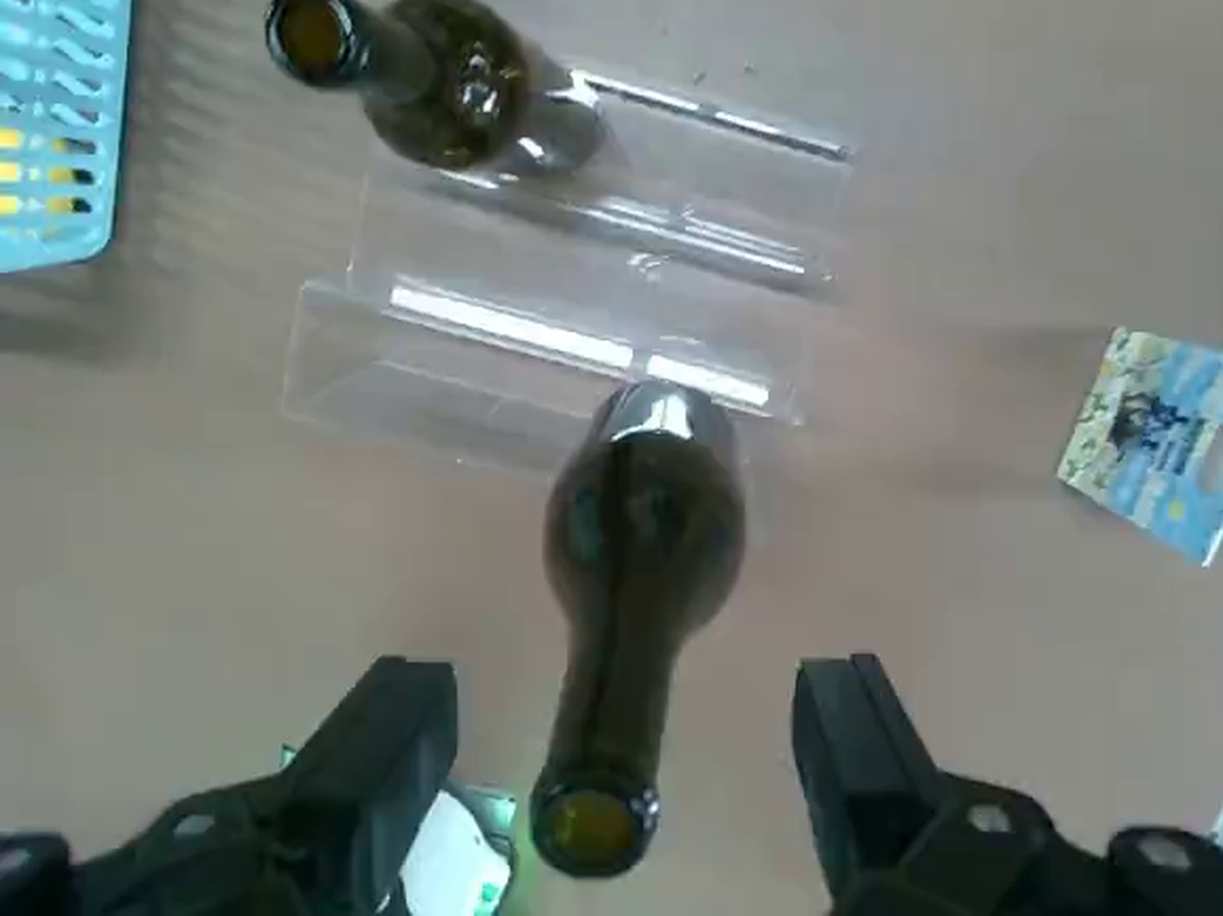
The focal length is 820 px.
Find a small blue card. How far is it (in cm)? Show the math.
Position in the image: (1173, 443)
Edges: (1128, 521), (1211, 347)
Apparent span = √((1211 - 1128)² + (521 - 347)²) = 193 px
Actual span ≈ 12.0 cm
Depth = focal length · actual span / apparent span = 820 · 12.0 / 193 = 51.0 cm
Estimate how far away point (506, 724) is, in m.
0.673
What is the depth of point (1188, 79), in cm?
55.1
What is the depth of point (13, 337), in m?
0.605
